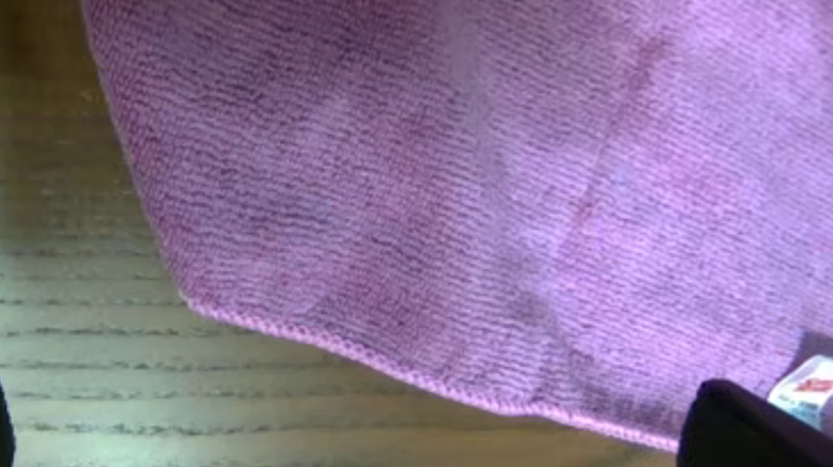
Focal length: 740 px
Nudging the purple cloth at pixel (x=572, y=17) so it sits further from the image's vertical centre line means moving it which way, left or right?
right
To drag the purple cloth at pixel (x=572, y=17) away from the centre of the photo, which way should it be pulled, left or right?
right
